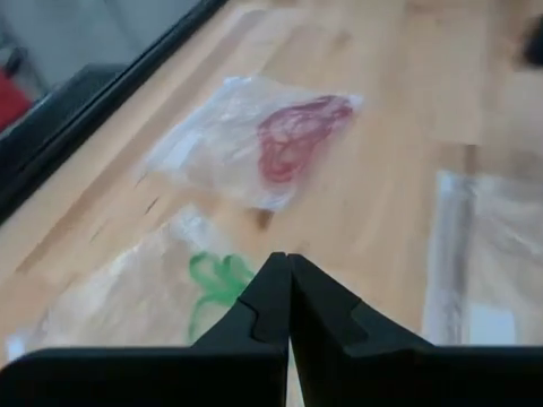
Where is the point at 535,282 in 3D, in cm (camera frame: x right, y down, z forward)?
(15.1, 4.5, 21.4)

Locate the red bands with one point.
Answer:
[296, 130]

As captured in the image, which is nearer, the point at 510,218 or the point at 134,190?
the point at 510,218

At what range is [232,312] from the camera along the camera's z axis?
67mm

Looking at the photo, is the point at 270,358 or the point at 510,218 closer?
the point at 270,358

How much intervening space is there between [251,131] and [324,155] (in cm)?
7.5

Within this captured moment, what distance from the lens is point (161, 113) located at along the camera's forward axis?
387mm

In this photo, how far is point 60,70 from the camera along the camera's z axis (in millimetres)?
2308

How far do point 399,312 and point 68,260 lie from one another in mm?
236

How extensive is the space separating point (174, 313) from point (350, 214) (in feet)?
0.450

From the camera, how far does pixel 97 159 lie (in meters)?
0.350

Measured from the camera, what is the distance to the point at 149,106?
400mm

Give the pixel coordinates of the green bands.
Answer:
(218,284)

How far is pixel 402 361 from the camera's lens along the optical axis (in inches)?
1.58

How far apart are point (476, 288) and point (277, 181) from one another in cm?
15.4

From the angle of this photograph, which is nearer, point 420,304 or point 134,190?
point 420,304

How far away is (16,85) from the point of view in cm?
108.4

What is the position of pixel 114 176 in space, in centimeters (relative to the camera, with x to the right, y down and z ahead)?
(-14.3, -2.4, 32.9)

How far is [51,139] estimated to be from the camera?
35.7 cm
